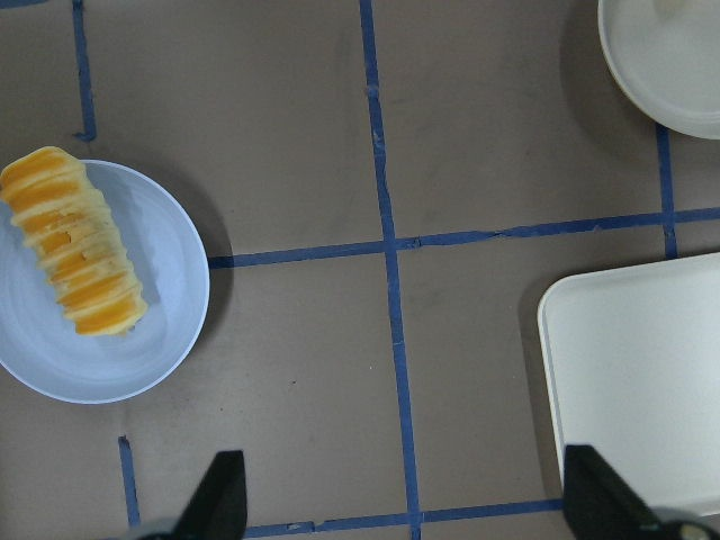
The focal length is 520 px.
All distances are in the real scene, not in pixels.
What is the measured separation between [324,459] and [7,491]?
28.4 cm

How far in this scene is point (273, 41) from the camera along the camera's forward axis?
436 mm

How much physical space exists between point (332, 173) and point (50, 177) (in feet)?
0.706

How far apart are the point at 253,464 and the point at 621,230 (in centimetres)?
37.4

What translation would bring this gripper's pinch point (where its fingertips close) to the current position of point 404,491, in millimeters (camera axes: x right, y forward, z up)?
(22, 293, -136)

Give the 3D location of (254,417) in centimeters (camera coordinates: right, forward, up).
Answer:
(-9.7, 45.1, -13.1)

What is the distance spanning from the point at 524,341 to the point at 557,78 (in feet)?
0.733

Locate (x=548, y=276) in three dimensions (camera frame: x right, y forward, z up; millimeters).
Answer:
(154, 442, -8)

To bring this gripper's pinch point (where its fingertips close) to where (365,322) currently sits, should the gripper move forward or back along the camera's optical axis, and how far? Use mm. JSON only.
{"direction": "forward", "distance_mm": 286}

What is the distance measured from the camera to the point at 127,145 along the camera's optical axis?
1.451 feet

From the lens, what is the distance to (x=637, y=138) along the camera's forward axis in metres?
0.436

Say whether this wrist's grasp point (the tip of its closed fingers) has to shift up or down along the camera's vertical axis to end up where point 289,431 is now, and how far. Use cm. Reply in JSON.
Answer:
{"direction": "down", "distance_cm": 8.3}

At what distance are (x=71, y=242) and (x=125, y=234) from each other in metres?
0.052

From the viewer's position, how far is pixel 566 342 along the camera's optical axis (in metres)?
0.443

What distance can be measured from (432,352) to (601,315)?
0.147 m

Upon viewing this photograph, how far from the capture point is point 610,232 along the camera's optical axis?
44.0 cm

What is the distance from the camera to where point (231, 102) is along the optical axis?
0.439 metres

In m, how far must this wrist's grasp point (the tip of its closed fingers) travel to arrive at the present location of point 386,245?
0.293

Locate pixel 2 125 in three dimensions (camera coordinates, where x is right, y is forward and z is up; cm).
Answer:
(-31.2, 44.2, 12.1)

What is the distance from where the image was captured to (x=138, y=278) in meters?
0.444

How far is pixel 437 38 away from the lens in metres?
0.434

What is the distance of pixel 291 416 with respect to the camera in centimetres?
45.1
